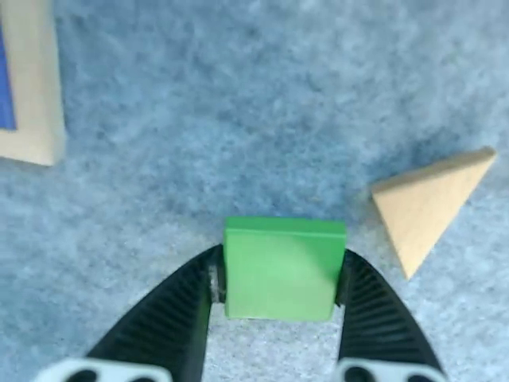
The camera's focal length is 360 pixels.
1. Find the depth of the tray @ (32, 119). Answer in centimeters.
The camera is 10.5 centimeters from the tray @ (32, 119).
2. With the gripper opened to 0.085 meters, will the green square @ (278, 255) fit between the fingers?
yes
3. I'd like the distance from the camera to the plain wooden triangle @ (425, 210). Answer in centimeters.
Roughly 10.9 centimeters from the viewpoint.
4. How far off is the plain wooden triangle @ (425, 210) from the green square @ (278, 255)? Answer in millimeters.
About 47 millimeters apart.
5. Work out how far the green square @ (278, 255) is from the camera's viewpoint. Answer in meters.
I'd say 0.107 meters.
